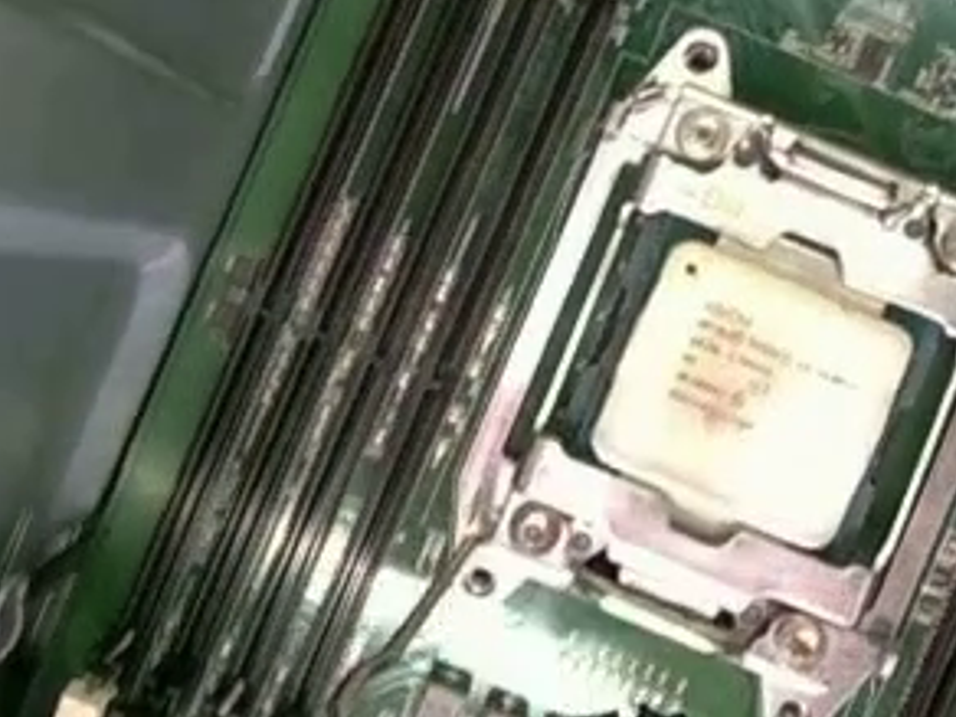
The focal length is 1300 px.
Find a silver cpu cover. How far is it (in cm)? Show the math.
Location: (761, 361)
Endpoints: (645, 626), (853, 152)
Size in the image = sqrt((853 - 645)**2 + (626 - 152)**2) = 518 px
Physical size ~ 8.3 cm
Distance = focal length * physical size / size in the image = 1300 * 8.3 / 518 = 20.8 cm
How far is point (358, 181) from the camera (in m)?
0.216
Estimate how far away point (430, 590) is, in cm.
21.4
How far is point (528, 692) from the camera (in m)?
0.214
